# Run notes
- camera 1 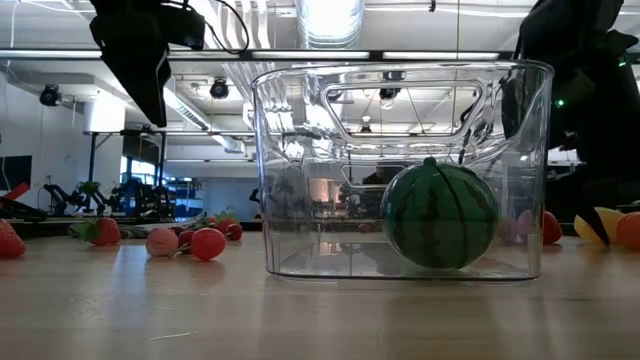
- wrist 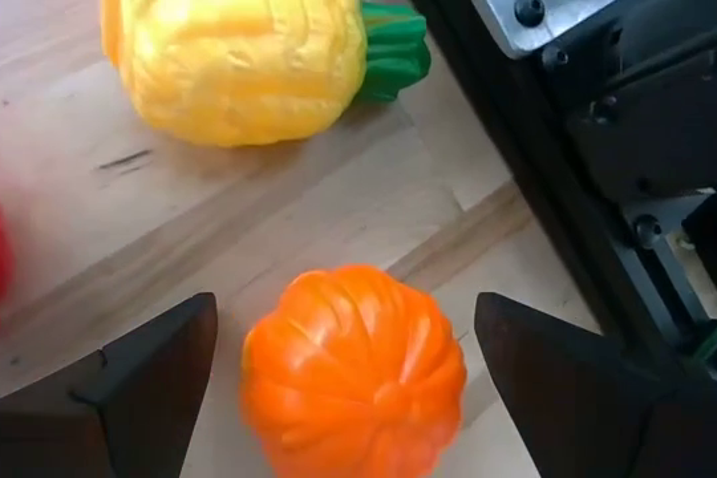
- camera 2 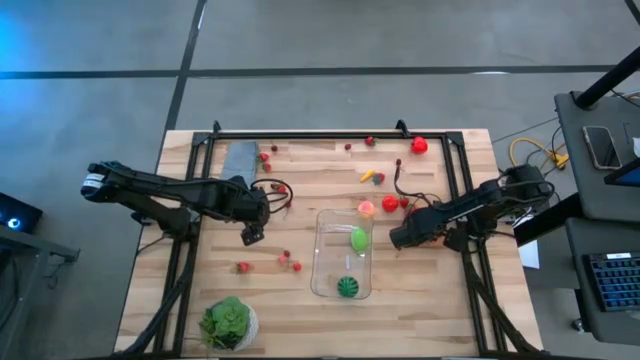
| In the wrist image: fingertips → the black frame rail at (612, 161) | 7.2 cm. |
